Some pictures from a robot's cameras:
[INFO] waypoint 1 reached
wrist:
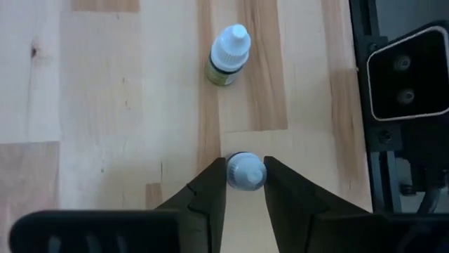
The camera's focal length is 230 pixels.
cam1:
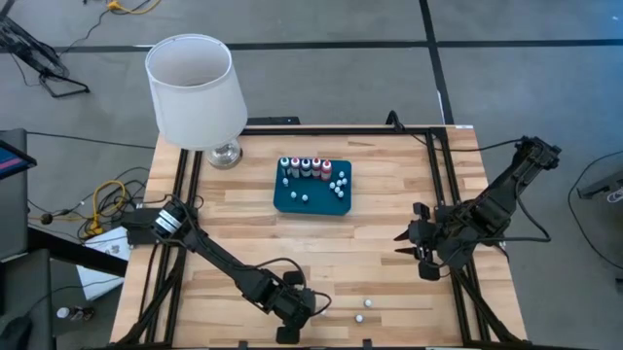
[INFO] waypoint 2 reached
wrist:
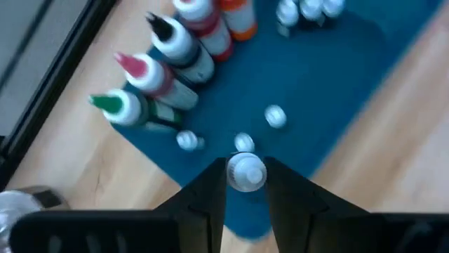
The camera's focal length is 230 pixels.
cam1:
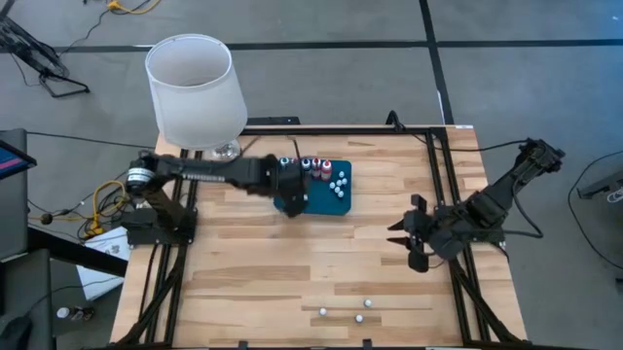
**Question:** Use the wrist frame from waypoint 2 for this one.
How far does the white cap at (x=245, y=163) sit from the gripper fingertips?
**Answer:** Approximately 1.2 centimeters

